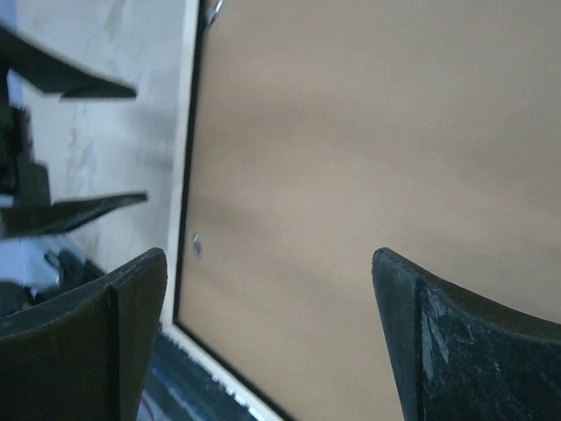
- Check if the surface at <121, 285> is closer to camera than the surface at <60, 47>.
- Yes
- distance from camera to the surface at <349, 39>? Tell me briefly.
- Depth: 223 mm.
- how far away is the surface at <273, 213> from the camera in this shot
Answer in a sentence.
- It's about 279 mm away.
